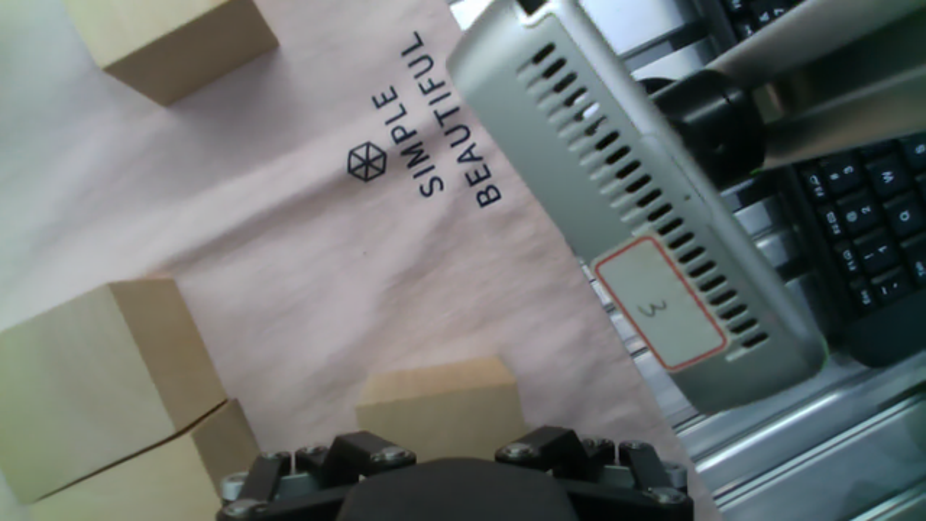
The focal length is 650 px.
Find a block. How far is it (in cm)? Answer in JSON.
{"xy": [110, 382], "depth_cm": 22.7}
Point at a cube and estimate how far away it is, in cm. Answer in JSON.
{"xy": [442, 410], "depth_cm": 23.6}
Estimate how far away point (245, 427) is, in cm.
28.1
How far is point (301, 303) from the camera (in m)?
0.290
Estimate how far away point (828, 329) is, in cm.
30.7
